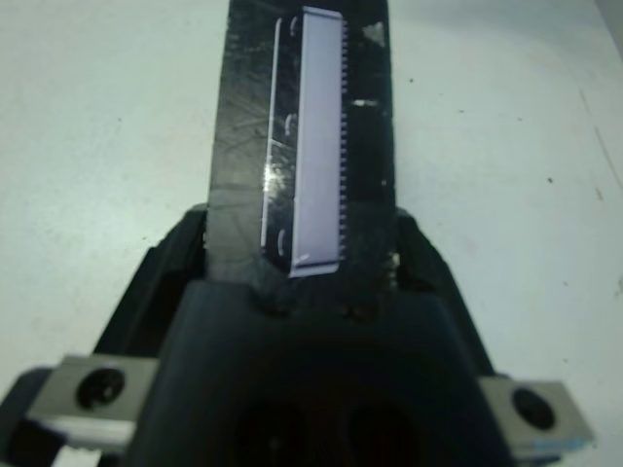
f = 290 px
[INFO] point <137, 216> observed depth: 10 centimetres.
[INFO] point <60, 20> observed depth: 12 centimetres.
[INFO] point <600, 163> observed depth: 15 centimetres.
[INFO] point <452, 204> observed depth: 13 centimetres.
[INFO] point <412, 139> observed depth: 13 centimetres.
